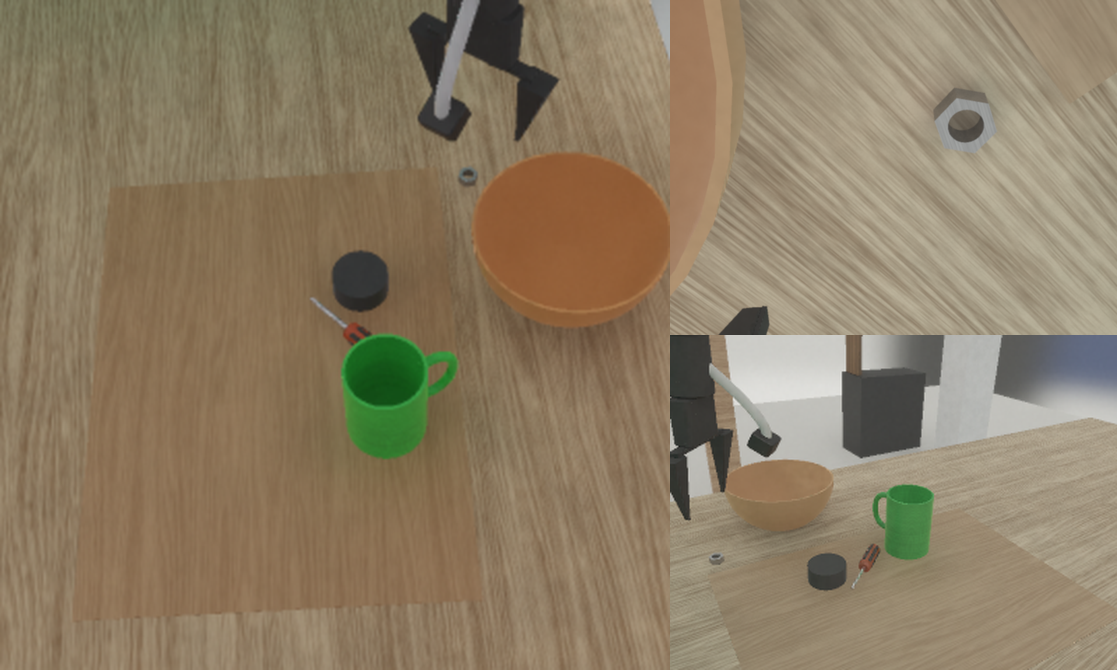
* **estimated depth of the spot at (1045,190):** 21.8 cm
* **closer to camera (the nut at pixel (971,135) vs the spot at (726,110)):** the spot at (726,110)
* **viewer distance to the spot at (896,241):** 23.0 cm
* **the nut at pixel (971,135) → the spot at (803,112) length:** 6.1 cm
* **distance from camera to the spot at (916,228):** 22.7 cm
* **distance from camera to the spot at (929,10):** 18.5 cm
